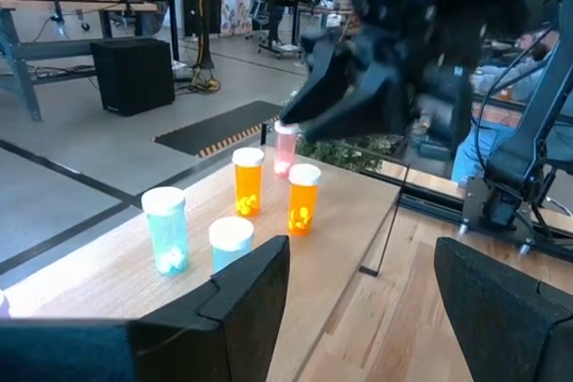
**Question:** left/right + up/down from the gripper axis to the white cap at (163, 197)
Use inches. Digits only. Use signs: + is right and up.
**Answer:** [-5.1, -1.1]

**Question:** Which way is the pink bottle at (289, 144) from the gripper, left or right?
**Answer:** left

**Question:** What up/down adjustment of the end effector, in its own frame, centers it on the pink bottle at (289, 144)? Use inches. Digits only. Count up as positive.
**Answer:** -1.0

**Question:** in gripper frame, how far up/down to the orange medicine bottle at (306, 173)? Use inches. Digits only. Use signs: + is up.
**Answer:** -1.1

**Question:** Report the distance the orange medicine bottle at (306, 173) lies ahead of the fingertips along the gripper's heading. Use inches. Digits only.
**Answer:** 7.3

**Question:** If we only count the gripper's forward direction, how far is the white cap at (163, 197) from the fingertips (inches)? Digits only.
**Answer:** 4.8

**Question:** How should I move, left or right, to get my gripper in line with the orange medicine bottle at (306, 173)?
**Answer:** left

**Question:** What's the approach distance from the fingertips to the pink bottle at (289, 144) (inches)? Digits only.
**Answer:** 11.5

